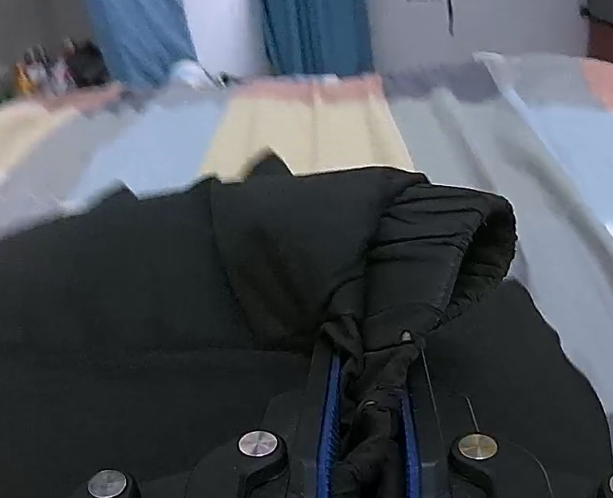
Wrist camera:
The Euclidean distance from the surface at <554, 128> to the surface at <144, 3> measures 873 mm.
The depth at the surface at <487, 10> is 1753 mm.
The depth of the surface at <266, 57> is 1894 mm.
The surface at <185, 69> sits 1023 mm from the camera.
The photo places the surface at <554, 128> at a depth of 471 mm.
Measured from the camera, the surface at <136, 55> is 913 mm away.
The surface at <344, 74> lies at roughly 1913 mm from the camera.
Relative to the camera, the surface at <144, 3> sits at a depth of 930 mm.
